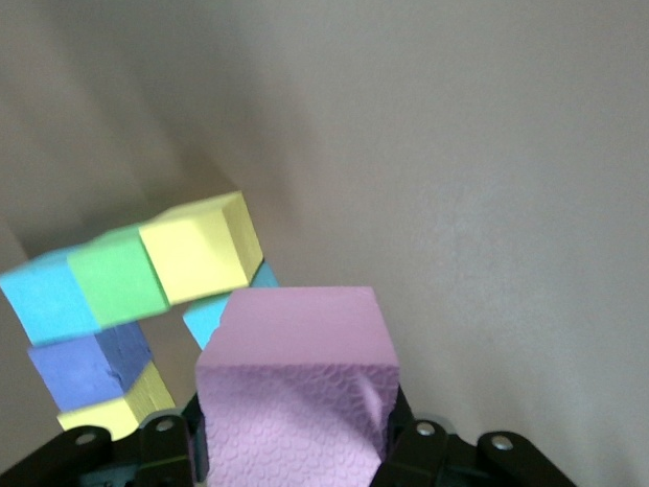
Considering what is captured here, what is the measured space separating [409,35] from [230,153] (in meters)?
0.158

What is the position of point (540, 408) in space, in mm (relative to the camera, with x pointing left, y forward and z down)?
(-208, 381, 158)

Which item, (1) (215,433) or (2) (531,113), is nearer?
(1) (215,433)

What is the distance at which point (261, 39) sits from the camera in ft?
0.964

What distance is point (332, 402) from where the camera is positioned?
0.397ft

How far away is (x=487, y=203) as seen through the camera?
32.2 centimetres

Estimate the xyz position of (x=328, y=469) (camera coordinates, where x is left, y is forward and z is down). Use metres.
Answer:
(-0.001, 0.126, 0.071)

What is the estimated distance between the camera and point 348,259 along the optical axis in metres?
0.344

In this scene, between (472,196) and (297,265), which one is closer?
(472,196)

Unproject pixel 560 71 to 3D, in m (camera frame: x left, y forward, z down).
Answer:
(-0.170, 0.289, -0.124)

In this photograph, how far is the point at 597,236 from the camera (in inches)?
12.80

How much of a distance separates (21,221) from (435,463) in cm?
38.9

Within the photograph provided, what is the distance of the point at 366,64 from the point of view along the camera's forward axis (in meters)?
0.295

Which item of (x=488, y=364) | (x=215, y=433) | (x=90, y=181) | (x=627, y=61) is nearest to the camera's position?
(x=215, y=433)

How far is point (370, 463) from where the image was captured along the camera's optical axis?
12.6 cm

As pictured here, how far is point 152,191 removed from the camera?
1.098 ft

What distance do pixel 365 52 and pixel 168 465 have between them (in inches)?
11.16

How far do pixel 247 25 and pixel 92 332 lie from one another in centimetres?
25.9

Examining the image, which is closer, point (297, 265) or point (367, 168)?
point (367, 168)

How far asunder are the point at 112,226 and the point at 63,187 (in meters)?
0.049

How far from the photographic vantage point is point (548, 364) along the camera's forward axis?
0.365 meters

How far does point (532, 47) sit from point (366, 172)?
14.6 cm

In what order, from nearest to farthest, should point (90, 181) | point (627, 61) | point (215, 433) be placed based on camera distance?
point (215, 433) < point (627, 61) < point (90, 181)
